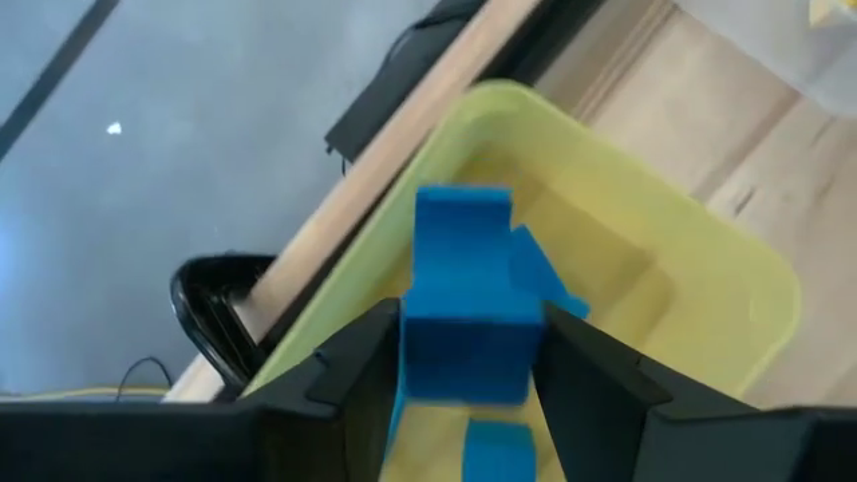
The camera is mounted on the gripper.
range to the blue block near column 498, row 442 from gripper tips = 9.0 cm
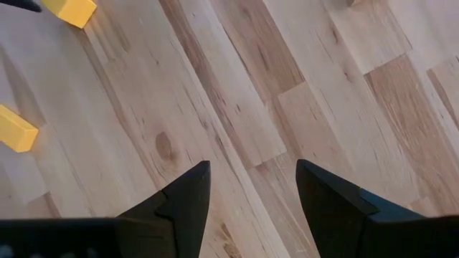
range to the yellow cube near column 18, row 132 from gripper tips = 28.8 cm
